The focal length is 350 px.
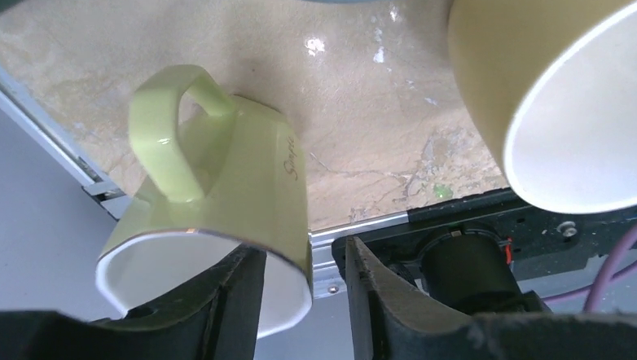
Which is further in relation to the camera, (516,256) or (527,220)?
(516,256)

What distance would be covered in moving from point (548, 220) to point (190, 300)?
0.929 ft

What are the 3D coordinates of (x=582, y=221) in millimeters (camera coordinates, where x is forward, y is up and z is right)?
(271, -33, 210)

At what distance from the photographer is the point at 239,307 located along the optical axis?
103 millimetres

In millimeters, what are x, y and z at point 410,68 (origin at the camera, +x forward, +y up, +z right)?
(196, 63, 52)

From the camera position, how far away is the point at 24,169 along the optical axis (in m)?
0.243

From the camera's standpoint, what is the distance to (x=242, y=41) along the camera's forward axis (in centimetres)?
18.5

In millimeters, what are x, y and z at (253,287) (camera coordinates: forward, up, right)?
(124, -38, -23)

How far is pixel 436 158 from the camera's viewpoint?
0.788 ft

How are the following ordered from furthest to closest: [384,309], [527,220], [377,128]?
[527,220] > [377,128] > [384,309]

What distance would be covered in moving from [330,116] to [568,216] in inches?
8.09

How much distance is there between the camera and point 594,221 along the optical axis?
0.277 metres

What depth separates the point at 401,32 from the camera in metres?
0.183

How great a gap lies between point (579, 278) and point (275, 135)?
339 mm

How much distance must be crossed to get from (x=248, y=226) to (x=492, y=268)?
0.190 meters

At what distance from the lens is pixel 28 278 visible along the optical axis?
0.785ft

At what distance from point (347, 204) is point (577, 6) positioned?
0.645ft

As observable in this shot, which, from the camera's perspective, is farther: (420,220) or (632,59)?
(420,220)

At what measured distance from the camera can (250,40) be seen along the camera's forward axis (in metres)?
0.185

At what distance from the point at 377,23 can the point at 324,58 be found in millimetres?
33

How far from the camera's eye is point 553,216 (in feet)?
0.876

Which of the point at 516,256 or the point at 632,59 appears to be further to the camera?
the point at 516,256

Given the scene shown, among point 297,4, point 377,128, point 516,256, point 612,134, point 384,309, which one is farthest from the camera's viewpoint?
point 516,256
